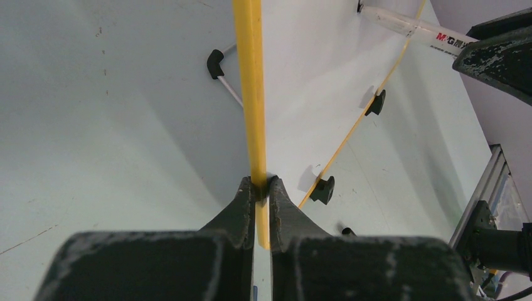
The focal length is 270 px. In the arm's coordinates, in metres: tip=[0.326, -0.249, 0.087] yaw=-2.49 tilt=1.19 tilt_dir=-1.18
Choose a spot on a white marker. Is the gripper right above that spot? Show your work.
White marker: pixel (442, 39)
Where the gripper would land: (209, 195)
Gap right in the image: about 0.053 m
Gap up in the image: about 0.066 m
Image right, in the arm's axes = (cos(yaw), sin(yaw)) = (cos(-2.49), sin(-2.49)) = (-0.795, -0.606)
Image up, in the arm's axes = (-sin(yaw), cos(yaw)) = (0.606, -0.795)
Move = gap right * image right + gap up * image up = 0.053 * (-0.795, -0.606) + 0.066 * (0.606, -0.795) = (-0.002, -0.085) m
New position = tip + move = (0.326, -0.249) + (-0.002, -0.085) = (0.324, -0.334) m
Length of the move = sqrt((-0.002)^2 + (-0.085)^2) = 0.085 m
Lined up (within 0.02 m)? 0.085 >= 0.02, so no
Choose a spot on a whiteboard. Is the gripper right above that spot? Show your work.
Whiteboard: pixel (331, 53)
Where the gripper would land: (209, 195)
Gap right in the image: about 0.012 m
Gap up in the image: about 0.062 m
Image right, in the arm's axes = (cos(yaw), sin(yaw)) = (cos(-2.49), sin(-2.49)) = (-0.795, -0.606)
Image up, in the arm's axes = (-sin(yaw), cos(yaw)) = (0.606, -0.795)
Move = gap right * image right + gap up * image up = 0.012 * (-0.795, -0.606) + 0.062 * (0.606, -0.795) = (0.028, -0.057) m
New position = tip + move = (0.326, -0.249) + (0.028, -0.057) = (0.354, -0.306) m
Length of the move = sqrt(0.028^2 + (-0.057)^2) = 0.064 m
Lined up (within 0.02 m)? 0.064 >= 0.02, so no
